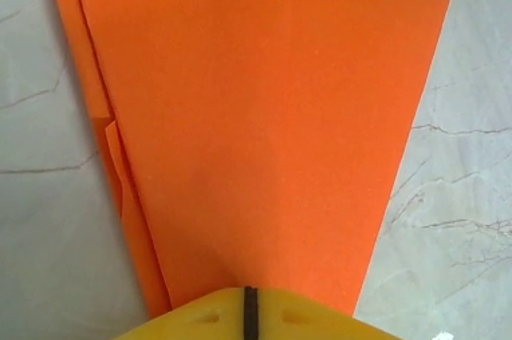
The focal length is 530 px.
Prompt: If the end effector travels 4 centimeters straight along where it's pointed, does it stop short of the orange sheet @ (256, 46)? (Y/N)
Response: N.

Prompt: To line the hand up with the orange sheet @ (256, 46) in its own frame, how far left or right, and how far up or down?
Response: Right 0.1 centimeters, then up 4.2 centimeters.

